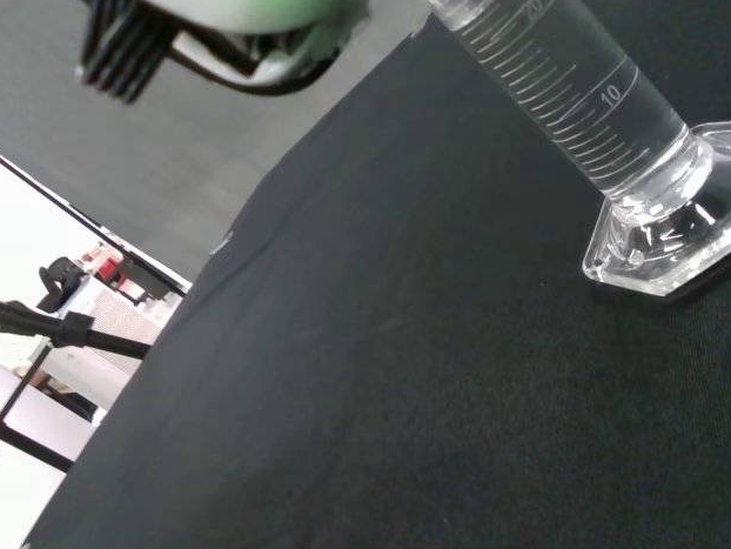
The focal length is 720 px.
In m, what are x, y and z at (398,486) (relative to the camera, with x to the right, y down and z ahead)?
(0.010, 0.064, 0.218)

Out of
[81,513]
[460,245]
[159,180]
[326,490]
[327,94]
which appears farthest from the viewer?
[159,180]

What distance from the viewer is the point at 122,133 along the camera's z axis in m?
2.042

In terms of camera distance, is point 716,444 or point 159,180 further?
point 159,180

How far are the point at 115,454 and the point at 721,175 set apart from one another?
0.503 m

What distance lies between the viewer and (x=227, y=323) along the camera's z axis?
561mm

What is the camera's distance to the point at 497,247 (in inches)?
10.80

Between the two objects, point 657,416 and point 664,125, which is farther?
point 664,125

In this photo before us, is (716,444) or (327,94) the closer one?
(716,444)

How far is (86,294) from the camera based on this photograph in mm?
2705

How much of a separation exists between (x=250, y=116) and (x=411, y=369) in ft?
5.906

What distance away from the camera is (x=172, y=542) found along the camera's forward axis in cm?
33.8

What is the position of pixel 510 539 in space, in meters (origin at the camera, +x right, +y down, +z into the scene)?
(0.034, 0.061, 0.167)

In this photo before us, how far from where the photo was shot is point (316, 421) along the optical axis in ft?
0.985

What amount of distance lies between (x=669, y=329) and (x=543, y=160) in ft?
0.452

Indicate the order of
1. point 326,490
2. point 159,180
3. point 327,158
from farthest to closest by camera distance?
point 159,180 → point 327,158 → point 326,490

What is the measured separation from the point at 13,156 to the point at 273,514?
2153mm

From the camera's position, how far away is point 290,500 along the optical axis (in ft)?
0.887

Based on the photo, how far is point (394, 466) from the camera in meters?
0.228

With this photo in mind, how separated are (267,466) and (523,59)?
209 mm

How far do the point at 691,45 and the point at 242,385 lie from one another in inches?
11.31

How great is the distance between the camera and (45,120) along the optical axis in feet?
6.676

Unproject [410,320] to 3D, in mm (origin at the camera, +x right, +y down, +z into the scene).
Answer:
(18, 19, 292)
